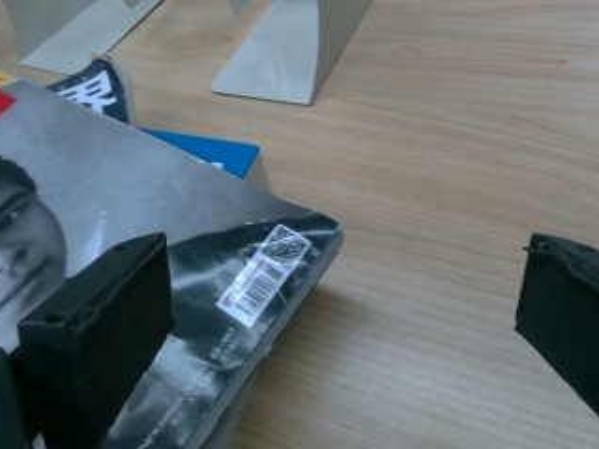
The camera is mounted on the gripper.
Which one is farther, camera-wise: the surface at column 525, row 148 or the surface at column 244, row 231?
surface at column 525, row 148
Compared to the surface at column 51, row 255, how much farther from the lens is the surface at column 388, row 169 in inches? Leave out the unit.
2.7
At what distance from the camera does the surface at column 291, row 139 appear in inches? Leave out the unit.
10.1
Compute the norm of the vector from the surface at column 525, row 148 to the surface at column 51, row 255. I need it in inches. Leave out the unit.
9.3
How far does the surface at column 244, row 231 sit from the surface at column 388, row 169 in inches? Leave out the unit.
4.3
Tell me if the surface at column 472, row 49 is beyond 4 in from the camera. (yes/no)
yes
